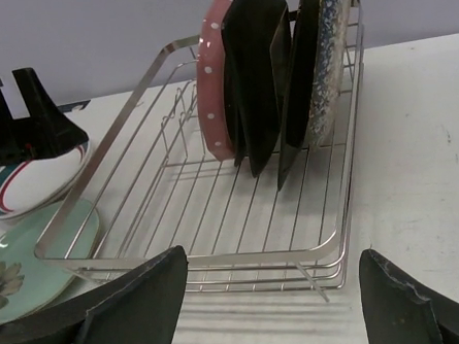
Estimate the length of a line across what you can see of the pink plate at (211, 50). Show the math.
Real span: about 17.1 cm
Opposite edges: (212, 2), (216, 159)
Apparent span = sqrt((216 - 212)^2 + (159 - 2)^2) = 157 px
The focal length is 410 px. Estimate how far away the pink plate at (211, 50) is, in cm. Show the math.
Depth = focal length * real span / apparent span = 410 * 17.1 / 157 = 44.7 cm
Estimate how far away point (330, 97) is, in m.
0.353
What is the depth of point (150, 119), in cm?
72.1
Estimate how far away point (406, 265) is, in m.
0.385
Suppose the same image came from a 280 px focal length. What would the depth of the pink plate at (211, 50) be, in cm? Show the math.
Depth = focal length * real span / apparent span = 280 * 17.1 / 157 = 30.5 cm
